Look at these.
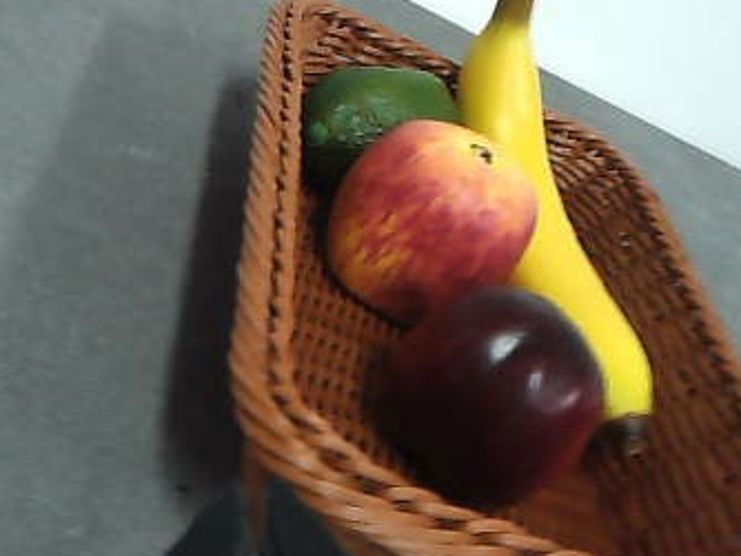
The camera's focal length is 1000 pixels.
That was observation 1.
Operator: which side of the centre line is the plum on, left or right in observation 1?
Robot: Right.
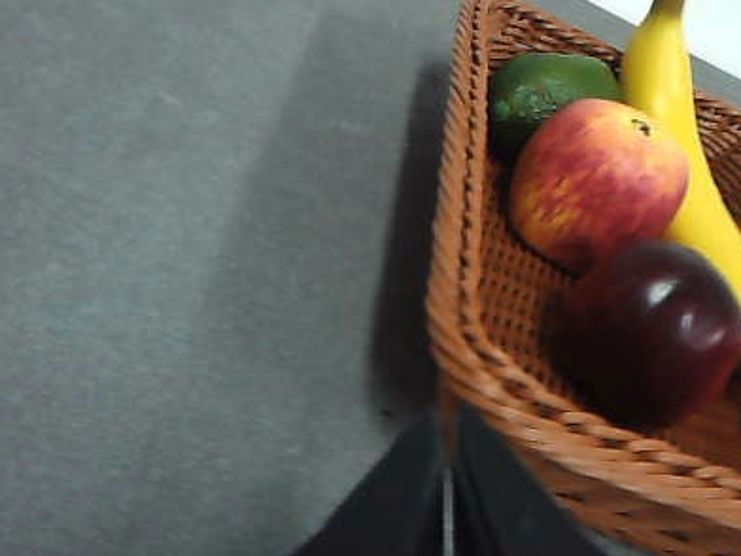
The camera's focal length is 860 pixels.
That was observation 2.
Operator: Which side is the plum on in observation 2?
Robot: Right.
